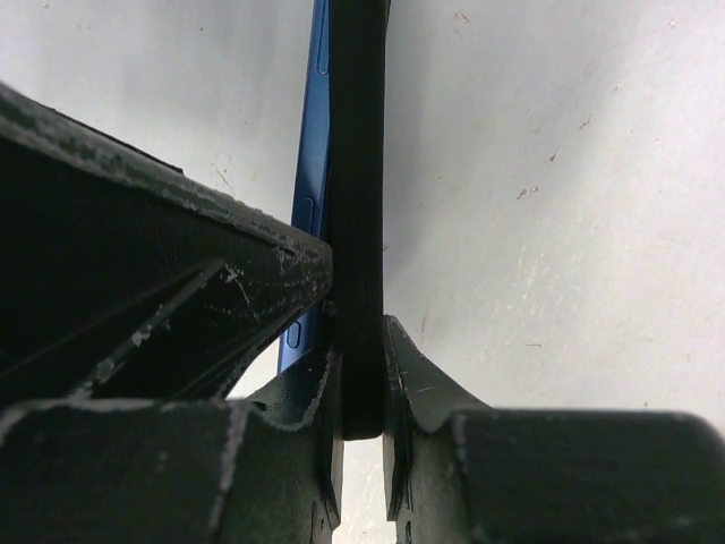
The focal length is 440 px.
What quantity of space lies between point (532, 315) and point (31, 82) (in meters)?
0.233

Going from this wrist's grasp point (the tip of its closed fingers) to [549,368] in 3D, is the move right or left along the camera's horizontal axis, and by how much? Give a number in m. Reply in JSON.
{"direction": "right", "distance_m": 0.079}

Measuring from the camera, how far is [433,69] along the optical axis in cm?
16.4

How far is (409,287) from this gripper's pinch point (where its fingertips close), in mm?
43

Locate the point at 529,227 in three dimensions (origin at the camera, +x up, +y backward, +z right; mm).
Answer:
(19, -174, 64)

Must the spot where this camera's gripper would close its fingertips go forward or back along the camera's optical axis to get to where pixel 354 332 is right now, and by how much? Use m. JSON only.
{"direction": "back", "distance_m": 0.034}

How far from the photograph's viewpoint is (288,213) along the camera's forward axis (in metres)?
0.184

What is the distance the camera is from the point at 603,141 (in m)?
0.162

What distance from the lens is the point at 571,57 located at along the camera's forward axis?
157 millimetres

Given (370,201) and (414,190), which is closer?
(370,201)

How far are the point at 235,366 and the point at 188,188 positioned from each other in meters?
0.039

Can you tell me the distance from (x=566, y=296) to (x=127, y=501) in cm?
17.8

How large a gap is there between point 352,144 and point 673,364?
16.4cm

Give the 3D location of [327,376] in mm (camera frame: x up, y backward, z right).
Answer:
(-21, -93, -8)

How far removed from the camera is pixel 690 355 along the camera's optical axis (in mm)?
178

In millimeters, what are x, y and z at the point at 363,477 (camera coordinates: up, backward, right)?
(-99, -215, -2)

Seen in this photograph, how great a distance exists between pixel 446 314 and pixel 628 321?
7.3 centimetres

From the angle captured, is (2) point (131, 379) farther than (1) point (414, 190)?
No

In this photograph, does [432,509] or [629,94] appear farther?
[629,94]

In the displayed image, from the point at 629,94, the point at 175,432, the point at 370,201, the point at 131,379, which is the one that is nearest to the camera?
the point at 175,432

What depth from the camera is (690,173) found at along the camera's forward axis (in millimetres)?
161

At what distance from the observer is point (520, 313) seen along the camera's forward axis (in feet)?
0.601

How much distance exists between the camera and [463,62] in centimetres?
16.2

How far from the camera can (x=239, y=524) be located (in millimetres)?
42

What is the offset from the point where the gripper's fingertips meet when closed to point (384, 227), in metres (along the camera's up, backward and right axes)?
(0.036, -0.032, 0.008)

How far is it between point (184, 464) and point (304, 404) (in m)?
0.046

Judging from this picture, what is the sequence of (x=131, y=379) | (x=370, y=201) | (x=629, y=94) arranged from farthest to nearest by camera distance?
1. (x=629, y=94)
2. (x=370, y=201)
3. (x=131, y=379)
